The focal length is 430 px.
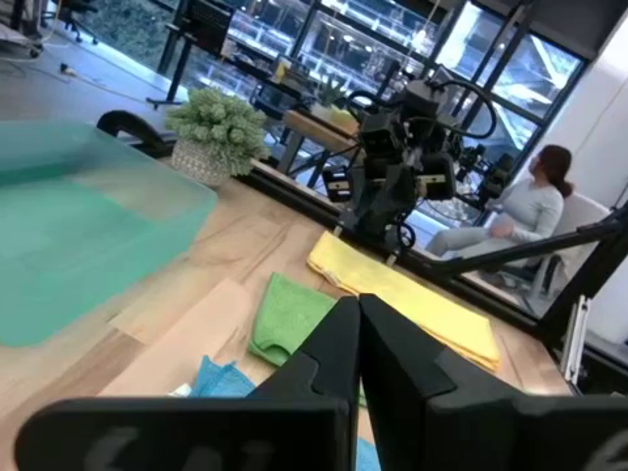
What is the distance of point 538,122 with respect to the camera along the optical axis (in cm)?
356.5

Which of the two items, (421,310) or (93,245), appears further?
(421,310)

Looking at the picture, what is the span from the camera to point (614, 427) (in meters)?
0.035

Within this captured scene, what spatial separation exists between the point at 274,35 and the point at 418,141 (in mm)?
3311

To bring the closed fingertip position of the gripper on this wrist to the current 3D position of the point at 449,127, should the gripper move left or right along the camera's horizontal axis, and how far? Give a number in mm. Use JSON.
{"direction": "right", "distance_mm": 174}

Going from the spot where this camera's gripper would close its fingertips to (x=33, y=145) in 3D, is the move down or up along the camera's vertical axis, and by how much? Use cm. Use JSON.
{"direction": "up", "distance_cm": 11.5}

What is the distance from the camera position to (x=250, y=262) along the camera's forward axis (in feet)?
1.580

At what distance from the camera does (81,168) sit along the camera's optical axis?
1.689 feet

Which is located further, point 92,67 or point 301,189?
point 92,67

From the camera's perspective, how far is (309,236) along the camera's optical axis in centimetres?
64.1

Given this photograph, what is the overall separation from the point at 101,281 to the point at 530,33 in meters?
4.013

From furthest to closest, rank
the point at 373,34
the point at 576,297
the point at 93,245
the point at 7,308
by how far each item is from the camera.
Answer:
1. the point at 373,34
2. the point at 576,297
3. the point at 93,245
4. the point at 7,308

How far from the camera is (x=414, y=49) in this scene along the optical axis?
3386mm

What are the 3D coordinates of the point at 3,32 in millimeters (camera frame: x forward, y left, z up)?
(3113, 2291, 1500)

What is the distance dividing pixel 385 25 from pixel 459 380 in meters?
3.754

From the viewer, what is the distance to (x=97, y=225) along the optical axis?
0.447 meters

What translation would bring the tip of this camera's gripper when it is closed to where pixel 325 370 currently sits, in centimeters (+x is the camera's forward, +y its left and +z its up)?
(-4.3, 0.9, -0.1)

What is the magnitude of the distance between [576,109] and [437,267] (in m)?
3.575

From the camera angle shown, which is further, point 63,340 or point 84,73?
point 84,73

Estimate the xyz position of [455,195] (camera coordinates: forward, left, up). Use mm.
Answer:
(590, -198, 56)

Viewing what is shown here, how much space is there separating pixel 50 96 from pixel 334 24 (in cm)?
216.2

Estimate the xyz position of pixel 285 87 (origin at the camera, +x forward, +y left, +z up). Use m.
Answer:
(3.414, 0.226, 1.193)

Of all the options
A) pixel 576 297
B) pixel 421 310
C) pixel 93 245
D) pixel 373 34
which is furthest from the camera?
pixel 373 34

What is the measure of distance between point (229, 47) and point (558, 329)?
348.4 centimetres

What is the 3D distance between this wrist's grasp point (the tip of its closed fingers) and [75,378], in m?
0.222

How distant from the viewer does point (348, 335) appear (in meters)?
0.080

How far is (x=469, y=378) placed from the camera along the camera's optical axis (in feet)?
0.205
